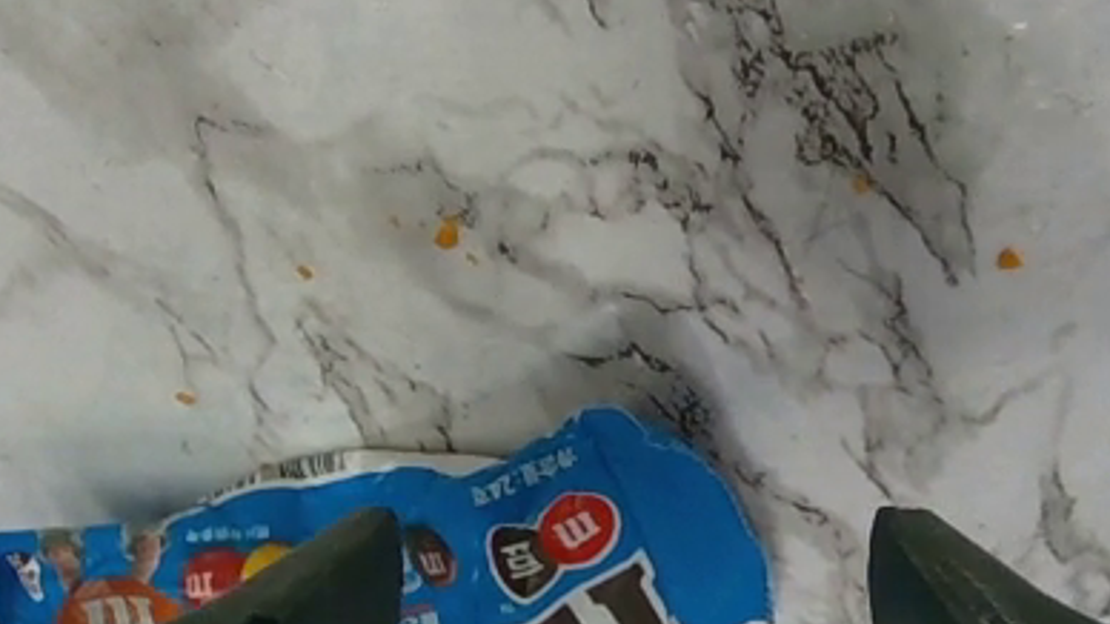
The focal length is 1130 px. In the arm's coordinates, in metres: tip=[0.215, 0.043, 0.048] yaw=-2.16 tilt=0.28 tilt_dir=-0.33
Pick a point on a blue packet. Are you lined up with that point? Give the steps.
Blue packet: pixel (570, 565)
Where the gripper would land: (655, 373)
Gap right in the picture ≈ -0.012 m
Gap up in the picture ≈ -0.024 m
Picture right, in the arm's axes = (cos(yaw), sin(yaw)) = (cos(-2.16), sin(-2.16)) = (-0.556, -0.831)
Picture up, in the arm's axes = (-sin(yaw), cos(yaw)) = (0.831, -0.556)
Move = gap right × picture right + gap up × picture up = -0.012 × (-0.556, -0.831) + (-0.024) × (0.831, -0.556) = (-0.013, 0.023) m
Goal = tip + move = (0.215, 0.043) + (-0.013, 0.023) = (0.202, 0.066) m
Distance to move = √((-0.013)² + 0.023²) = 0.026 m
Lined up (within 0.02 m)? 0.026 ≥ 0.02, so no
